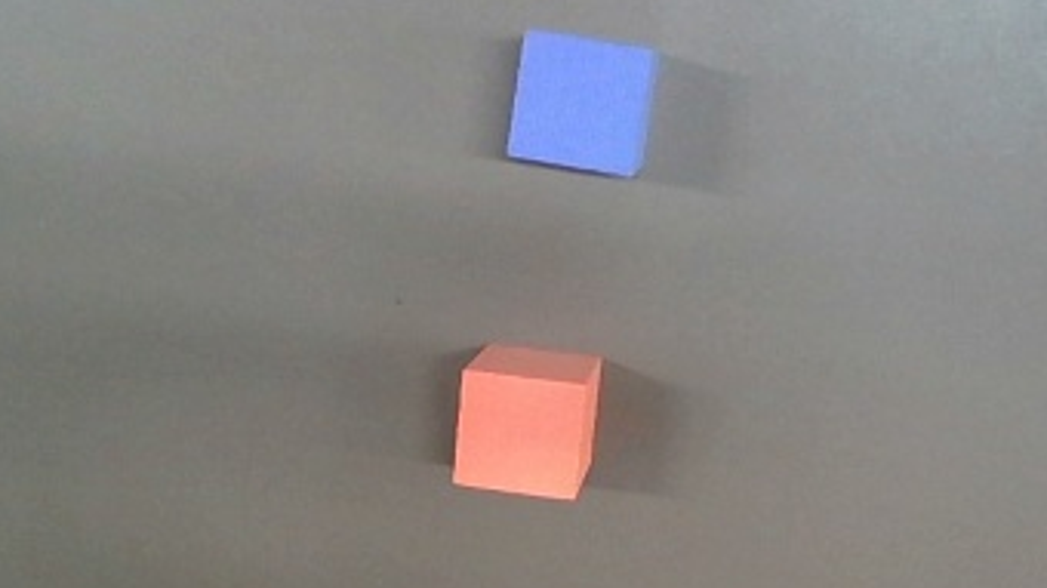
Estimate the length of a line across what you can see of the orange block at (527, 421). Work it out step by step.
True size ≈ 6.6 cm
Edge pixels: (461, 415), (593, 428)
Size in the image = √((593 − 461)² + (428 − 415)²) = 133 px
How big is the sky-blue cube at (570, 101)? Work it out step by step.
True size ≈ 6.4 cm
Edge pixels: (515, 93), (649, 113)
Size in the image = √((649 − 515)² + (113 − 93)²) = 135 px
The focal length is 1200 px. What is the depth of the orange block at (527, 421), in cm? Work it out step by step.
Distance from the camera = focal length × true size / size in the image = 1200 × 6.6 / 133 = 59.5 cm
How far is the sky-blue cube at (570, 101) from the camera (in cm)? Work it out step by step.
Distance from the camera = focal length × true size / size in the image = 1200 × 6.4 / 135 = 56.9 cm
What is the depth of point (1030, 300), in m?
0.62
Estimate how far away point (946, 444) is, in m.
0.64
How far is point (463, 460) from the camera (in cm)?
59.7
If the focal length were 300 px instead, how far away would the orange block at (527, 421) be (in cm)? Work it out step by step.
Distance from the camera = focal length × true size / size in the image = 300 × 6.6 / 133 = 14.9 cm
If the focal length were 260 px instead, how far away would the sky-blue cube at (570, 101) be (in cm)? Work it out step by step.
Distance from the camera = focal length × true size / size in the image = 260 × 6.4 / 135 = 12.3 cm
